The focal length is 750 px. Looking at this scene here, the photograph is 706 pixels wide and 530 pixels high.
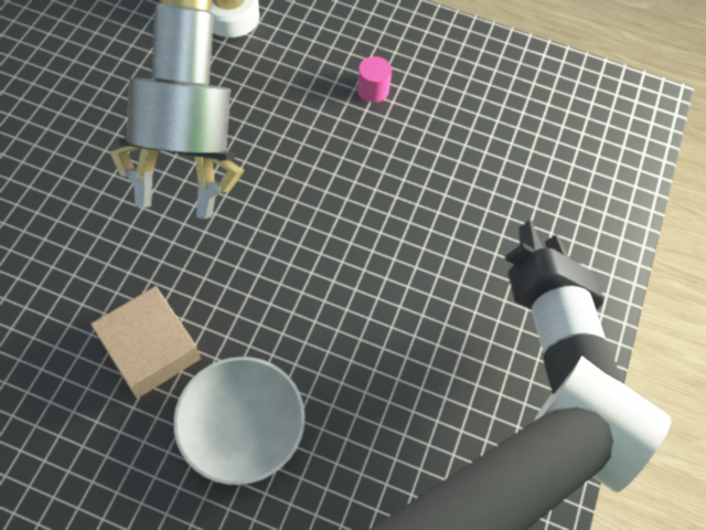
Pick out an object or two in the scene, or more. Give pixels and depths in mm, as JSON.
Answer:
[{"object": "cylinder", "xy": [374, 78], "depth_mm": 903}, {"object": "bowl", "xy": [238, 421], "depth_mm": 740}, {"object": "box", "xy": [146, 341], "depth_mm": 738}]

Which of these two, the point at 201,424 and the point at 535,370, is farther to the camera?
the point at 535,370

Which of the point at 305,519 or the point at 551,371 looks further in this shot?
the point at 305,519

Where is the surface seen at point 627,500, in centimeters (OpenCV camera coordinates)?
(59.9, 51.4, 164.9)

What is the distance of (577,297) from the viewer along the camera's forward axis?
68.3cm

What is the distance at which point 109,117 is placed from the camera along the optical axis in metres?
0.902

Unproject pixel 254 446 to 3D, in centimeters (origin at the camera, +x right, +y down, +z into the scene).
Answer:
(-9.5, 17.5, 72.9)

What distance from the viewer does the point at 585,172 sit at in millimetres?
905

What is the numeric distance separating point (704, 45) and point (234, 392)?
2088 millimetres

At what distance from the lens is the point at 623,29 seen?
2296 millimetres

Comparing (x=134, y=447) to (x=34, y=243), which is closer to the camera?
(x=134, y=447)

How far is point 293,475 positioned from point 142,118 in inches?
14.06

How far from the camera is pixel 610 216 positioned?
0.878 m

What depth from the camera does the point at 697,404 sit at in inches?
69.25

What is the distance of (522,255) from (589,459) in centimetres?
20.8

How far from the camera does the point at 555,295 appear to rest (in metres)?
0.687

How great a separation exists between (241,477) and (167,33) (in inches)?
15.65

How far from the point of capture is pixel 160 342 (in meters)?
0.738
